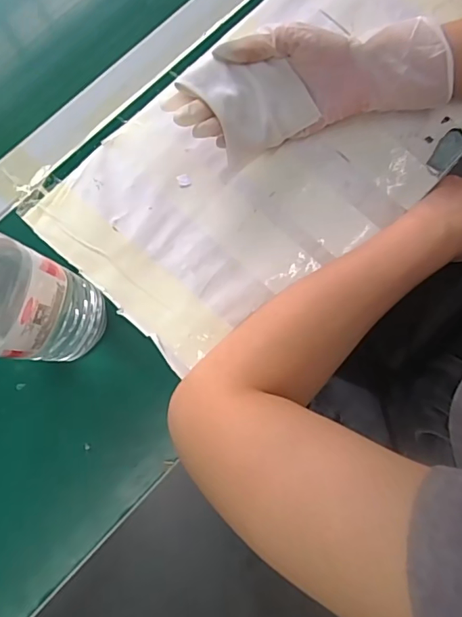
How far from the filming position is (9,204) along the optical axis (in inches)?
15.88

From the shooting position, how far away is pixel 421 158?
0.404 m

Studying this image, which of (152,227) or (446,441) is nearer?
(152,227)

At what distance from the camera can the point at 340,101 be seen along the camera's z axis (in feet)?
1.233

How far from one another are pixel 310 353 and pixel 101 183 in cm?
23.0

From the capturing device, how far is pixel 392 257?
1.172 feet

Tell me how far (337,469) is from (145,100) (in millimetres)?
350

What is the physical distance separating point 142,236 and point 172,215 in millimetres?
32

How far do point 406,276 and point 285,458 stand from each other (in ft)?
0.629

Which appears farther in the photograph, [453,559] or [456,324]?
[456,324]

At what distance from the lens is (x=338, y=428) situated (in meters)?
0.264

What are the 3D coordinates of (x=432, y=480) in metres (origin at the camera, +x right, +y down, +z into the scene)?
(0.079, 0.066, 0.189)

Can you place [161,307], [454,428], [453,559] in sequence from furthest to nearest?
[161,307]
[454,428]
[453,559]

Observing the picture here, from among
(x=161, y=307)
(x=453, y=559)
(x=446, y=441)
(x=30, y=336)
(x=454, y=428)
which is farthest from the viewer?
(x=446, y=441)

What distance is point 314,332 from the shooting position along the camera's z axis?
1.087 feet

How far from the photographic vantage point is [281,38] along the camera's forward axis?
0.353 metres

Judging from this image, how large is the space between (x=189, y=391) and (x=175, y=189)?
0.176 m

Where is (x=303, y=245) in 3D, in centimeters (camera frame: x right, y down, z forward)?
(6.1, -5.4, 39.4)

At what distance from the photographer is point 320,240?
0.394 metres

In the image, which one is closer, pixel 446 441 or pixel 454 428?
pixel 454 428

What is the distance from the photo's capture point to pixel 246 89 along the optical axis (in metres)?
0.370

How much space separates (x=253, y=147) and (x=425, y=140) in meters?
0.157

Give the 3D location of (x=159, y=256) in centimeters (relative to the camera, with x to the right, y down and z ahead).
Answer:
(-6.0, -4.5, 39.5)
